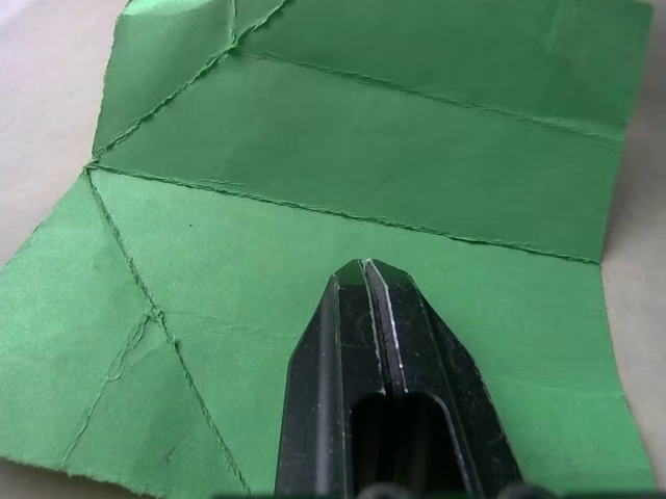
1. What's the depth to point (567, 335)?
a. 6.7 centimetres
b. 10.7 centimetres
b
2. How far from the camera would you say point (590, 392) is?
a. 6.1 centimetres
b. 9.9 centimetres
b
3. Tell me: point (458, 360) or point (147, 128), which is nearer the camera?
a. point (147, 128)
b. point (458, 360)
b
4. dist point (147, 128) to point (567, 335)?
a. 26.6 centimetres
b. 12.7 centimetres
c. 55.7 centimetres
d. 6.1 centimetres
b
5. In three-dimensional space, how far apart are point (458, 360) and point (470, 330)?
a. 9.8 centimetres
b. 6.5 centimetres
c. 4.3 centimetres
c
